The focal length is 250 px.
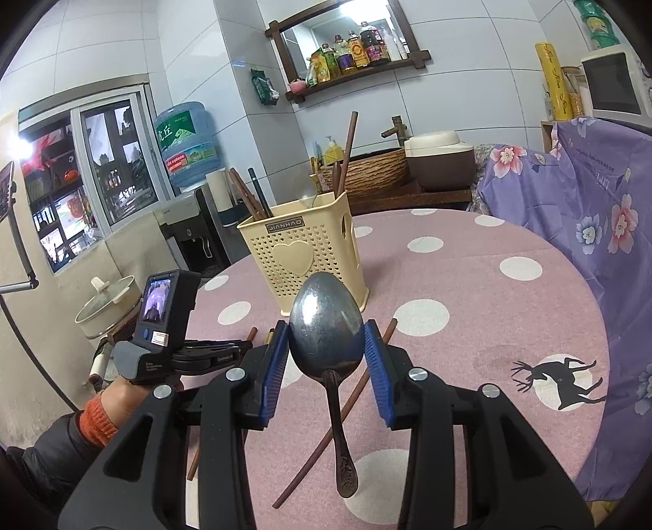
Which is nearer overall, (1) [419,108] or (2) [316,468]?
(2) [316,468]

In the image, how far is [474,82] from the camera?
2.594 ft

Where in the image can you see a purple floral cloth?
(591, 228)

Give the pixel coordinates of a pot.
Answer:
(108, 300)

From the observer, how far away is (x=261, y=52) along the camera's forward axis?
0.964 metres

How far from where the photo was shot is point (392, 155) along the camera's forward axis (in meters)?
0.830

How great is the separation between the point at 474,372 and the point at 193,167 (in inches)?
45.66

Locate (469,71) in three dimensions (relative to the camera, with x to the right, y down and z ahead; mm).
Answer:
(673, -899, 769)

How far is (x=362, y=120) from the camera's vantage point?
1123mm

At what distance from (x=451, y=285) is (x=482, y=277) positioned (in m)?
0.051

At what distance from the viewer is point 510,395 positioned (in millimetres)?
155

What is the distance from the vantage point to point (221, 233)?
1.010m

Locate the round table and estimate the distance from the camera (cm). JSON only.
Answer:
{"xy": [489, 310], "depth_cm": 25.6}

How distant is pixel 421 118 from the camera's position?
1004mm

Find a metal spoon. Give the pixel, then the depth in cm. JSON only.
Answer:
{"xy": [326, 326], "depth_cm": 11.0}

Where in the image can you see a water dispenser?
(188, 232)

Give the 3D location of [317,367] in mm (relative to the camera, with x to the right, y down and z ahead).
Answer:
(-4, 46, 104)

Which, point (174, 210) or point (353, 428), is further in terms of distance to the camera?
point (174, 210)

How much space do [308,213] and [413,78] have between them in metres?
1.131

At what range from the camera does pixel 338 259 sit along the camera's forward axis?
301 millimetres

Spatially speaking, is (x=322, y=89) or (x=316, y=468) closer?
(x=316, y=468)

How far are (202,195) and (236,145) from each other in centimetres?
30.6
